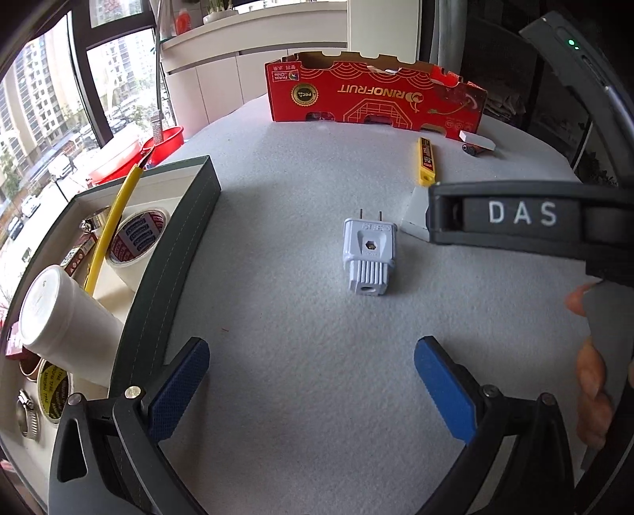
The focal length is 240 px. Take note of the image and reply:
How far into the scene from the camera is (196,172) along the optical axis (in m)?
0.174

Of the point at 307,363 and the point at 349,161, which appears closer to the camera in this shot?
the point at 307,363

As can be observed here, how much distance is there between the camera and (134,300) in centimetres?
9.0

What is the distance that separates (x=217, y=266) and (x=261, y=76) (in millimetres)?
1228

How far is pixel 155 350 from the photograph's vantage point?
0.103 metres

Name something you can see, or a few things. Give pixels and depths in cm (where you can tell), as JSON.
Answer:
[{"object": "red cardboard box", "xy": [372, 97], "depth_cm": 24.1}, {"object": "dark green tray", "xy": [174, 253], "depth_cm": 12.7}, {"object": "white felt-covered table", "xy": [317, 396], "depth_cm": 10.1}, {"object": "white cup", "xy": [63, 321]}]

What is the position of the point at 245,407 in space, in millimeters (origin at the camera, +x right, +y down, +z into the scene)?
(-31, 64, 98)

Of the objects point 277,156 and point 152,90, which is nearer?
point 277,156

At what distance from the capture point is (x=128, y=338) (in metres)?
0.083

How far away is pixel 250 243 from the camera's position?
157mm

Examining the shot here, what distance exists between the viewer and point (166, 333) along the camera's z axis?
0.115 metres

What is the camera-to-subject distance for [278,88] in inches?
9.70

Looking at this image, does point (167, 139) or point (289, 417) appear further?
point (167, 139)

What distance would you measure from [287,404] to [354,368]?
0.036 meters

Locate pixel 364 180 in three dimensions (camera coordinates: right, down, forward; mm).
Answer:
(45, -77, 195)

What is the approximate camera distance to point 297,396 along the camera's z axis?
0.101m

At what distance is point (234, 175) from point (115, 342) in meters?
0.178

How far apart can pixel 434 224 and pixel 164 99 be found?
1.694 metres
